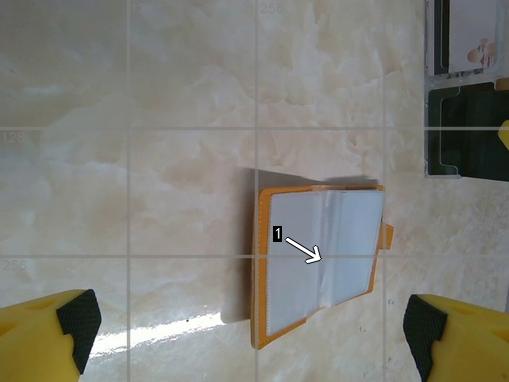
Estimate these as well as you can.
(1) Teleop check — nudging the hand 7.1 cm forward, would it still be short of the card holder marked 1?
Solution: yes
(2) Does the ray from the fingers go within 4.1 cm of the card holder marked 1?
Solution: no
